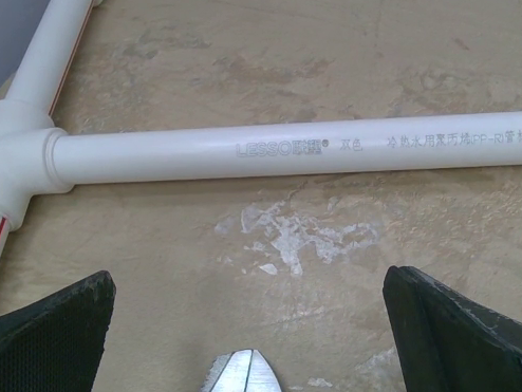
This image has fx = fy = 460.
The tee joint at (14, 159) sits 15.2 centimeters from the gripper's fingertips.
From the fingertips, the distance to the white pipe at (248, 154) comes to 8.4 centimeters.
